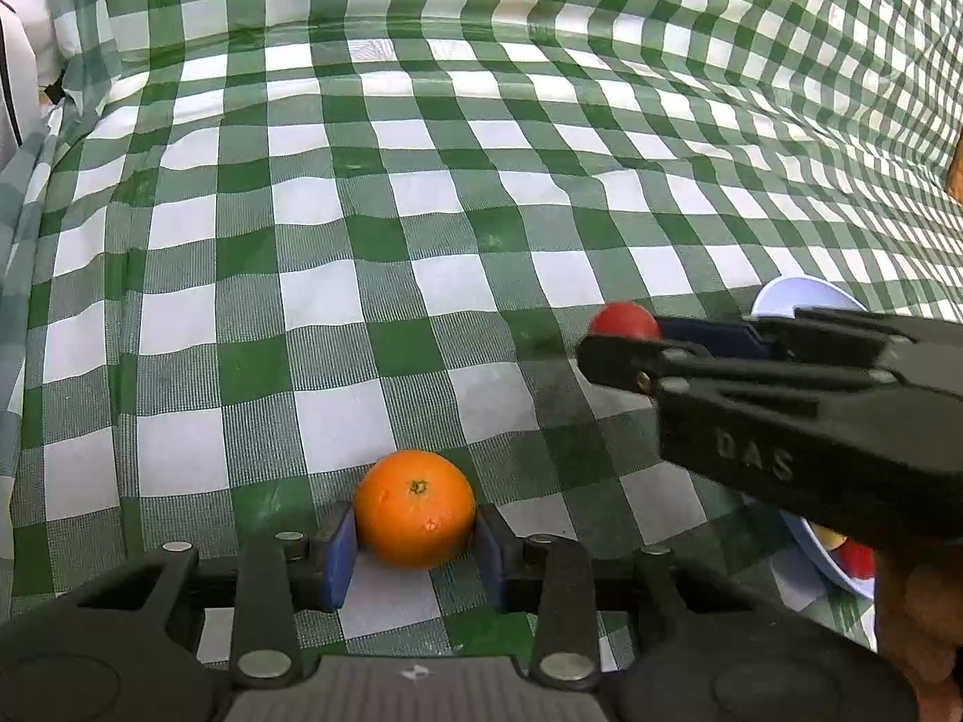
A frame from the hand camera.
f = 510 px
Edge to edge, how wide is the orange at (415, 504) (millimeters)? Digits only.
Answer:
34
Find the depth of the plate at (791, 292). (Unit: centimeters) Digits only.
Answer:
24.3
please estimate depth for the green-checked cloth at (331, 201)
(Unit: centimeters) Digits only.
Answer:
23.7
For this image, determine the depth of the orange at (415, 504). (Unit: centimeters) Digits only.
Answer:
13.9
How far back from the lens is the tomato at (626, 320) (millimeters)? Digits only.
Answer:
175
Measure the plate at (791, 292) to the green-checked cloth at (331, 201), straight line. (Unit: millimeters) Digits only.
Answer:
267
